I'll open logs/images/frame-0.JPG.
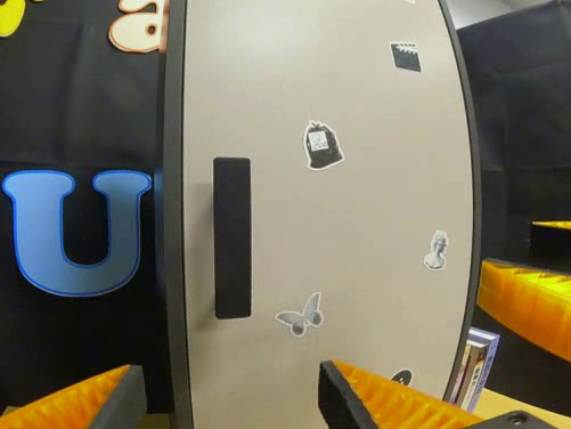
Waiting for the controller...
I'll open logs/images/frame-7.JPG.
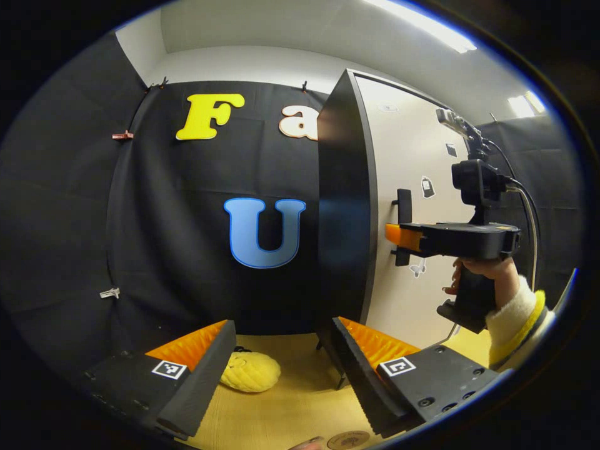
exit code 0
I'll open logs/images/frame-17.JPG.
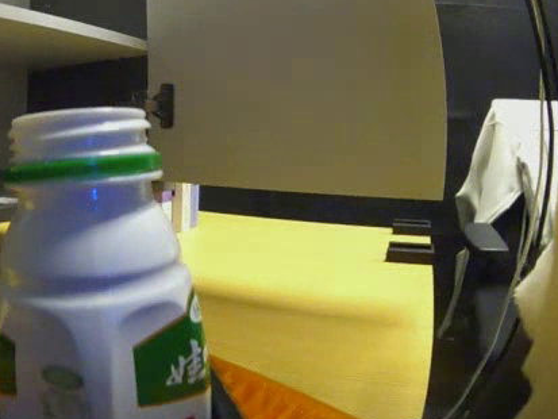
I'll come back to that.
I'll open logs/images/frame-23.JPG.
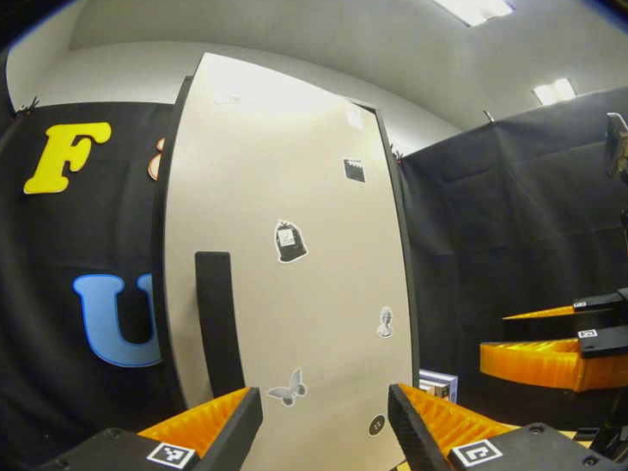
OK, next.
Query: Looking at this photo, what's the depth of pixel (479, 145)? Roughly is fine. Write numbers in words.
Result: one thousand one hundred thirty-nine millimetres
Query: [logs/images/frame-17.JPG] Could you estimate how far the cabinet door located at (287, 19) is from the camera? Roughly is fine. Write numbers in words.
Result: four hundred fifty-four millimetres
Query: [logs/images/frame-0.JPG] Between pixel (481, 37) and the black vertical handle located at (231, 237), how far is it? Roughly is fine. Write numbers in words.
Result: one thousand five hundred one millimetres
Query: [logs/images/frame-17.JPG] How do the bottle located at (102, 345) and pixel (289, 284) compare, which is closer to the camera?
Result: the bottle located at (102, 345)
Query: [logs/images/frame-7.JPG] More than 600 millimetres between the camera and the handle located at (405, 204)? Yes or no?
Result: no
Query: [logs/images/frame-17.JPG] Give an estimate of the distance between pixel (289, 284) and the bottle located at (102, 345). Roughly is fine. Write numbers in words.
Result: five hundred twenty-three millimetres
